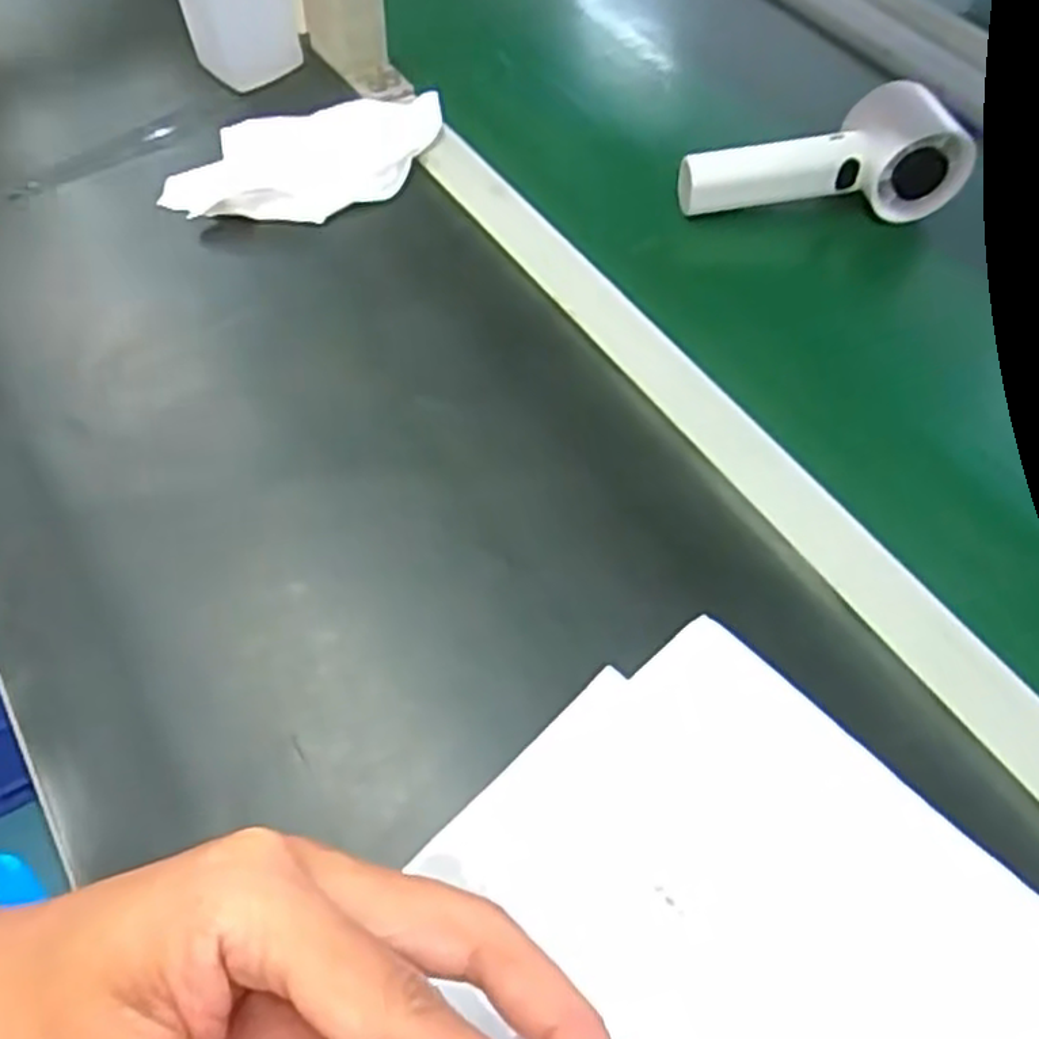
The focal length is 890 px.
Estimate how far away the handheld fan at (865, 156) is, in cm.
51.7
